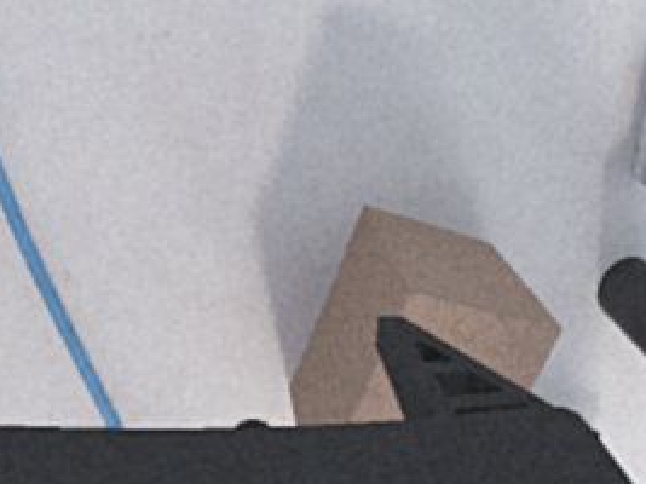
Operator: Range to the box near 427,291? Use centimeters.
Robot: The estimated depth of the box near 427,291 from the camera is 22.4cm.
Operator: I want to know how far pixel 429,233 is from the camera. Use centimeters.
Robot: The z-distance from the camera to pixel 429,233 is 28.2cm.
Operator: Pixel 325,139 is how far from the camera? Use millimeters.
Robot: Pixel 325,139 has a depth from the camera of 277mm.
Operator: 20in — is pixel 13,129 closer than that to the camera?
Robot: yes
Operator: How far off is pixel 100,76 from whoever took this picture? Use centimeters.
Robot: The z-distance from the camera to pixel 100,76 is 25.7cm.
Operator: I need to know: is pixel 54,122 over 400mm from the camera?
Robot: no
